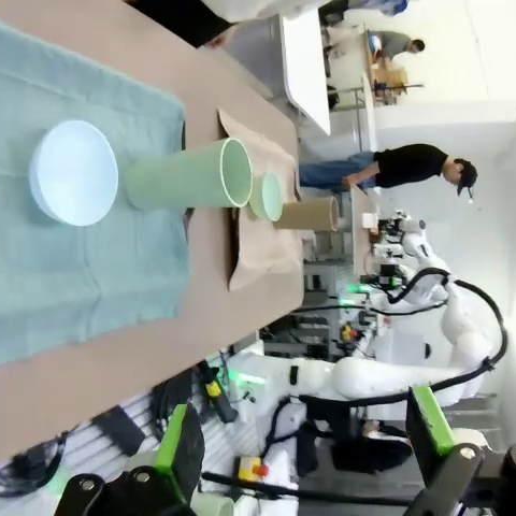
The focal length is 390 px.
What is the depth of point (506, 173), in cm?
409.2
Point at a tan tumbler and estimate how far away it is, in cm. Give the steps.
Pixel: (316, 214)
Opposite edges: (306, 201), (306, 229)
Span in pixels = 229 - 201 = 28 px
True span ≈ 7.3 cm
Distance = focal length · true span / span in pixels = 390 · 7.3 / 28 = 101.7 cm
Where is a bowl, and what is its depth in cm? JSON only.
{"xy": [72, 169], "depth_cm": 39.5}
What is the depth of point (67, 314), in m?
0.447
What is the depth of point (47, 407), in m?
0.414
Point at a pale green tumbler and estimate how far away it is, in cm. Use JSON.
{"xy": [209, 176], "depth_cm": 44.8}
